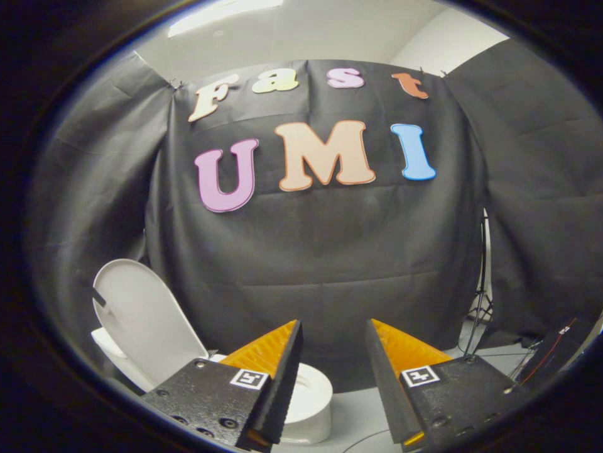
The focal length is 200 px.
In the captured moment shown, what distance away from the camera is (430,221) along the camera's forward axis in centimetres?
60.5

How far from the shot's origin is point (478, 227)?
624mm

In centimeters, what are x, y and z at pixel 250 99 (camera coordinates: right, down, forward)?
(-26.9, -66.0, 72.7)

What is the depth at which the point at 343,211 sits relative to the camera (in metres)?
0.650

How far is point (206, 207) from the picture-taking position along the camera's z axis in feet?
2.283

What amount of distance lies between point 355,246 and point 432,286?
35.1 centimetres

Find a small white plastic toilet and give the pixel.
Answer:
(309,403)

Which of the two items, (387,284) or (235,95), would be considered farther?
(235,95)

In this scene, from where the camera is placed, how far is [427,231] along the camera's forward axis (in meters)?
0.604

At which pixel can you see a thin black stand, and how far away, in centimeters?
(481, 283), 64.2 centimeters

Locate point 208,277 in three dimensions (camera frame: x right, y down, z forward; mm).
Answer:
(-352, 210, 672)

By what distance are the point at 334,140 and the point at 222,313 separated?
0.838 meters

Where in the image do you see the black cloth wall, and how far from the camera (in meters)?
(321, 251), 0.646 meters

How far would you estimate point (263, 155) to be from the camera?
689 millimetres

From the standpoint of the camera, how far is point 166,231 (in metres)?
0.678

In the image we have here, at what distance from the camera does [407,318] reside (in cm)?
60.6

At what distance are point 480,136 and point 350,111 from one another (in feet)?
2.174

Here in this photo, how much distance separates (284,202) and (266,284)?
0.318 meters
